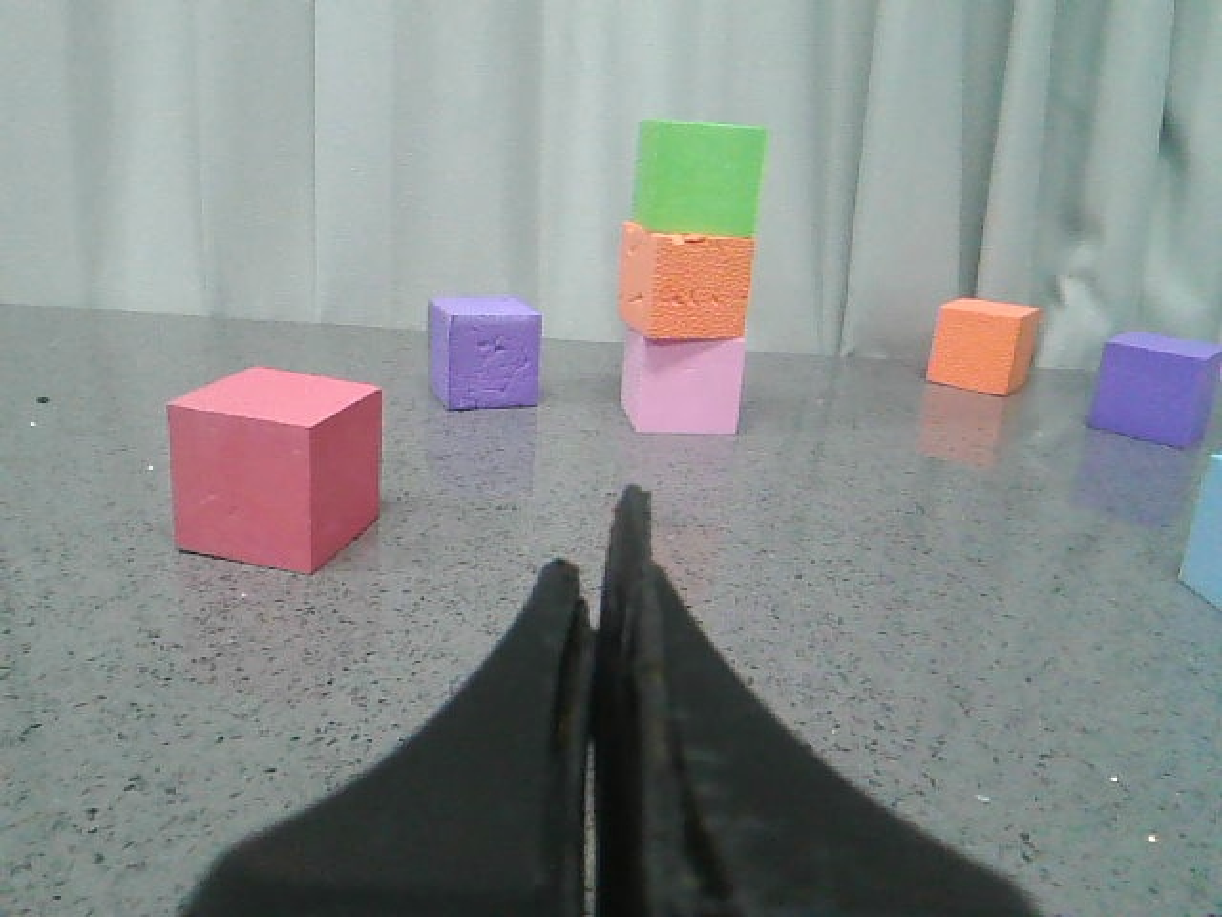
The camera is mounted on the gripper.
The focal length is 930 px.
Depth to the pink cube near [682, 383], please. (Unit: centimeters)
55.3cm.
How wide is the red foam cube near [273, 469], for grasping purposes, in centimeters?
8.1cm.
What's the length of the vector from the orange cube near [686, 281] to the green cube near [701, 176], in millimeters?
58mm.
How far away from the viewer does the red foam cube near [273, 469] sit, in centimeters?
35.3cm.
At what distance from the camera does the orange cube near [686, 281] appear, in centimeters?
52.8cm.
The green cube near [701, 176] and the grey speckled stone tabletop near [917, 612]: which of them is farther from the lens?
The green cube.
